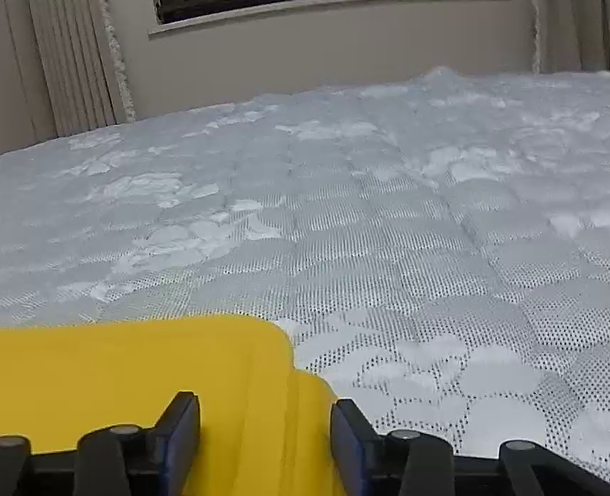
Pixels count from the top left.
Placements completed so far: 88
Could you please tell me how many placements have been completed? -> 88 placements
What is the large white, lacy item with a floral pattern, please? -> It appears to be a patterned cloth cover spread over a wide surface.
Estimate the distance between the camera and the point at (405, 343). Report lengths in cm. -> 28.9
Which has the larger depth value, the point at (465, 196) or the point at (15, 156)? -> point at (15, 156)
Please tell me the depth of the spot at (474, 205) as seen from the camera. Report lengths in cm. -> 45.4
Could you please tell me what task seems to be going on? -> The gripper seems to be picking up or placing a yellow object over a white covered surface.
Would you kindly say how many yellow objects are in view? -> There is one yellow object in view.
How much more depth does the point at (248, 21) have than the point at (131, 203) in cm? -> 130.3
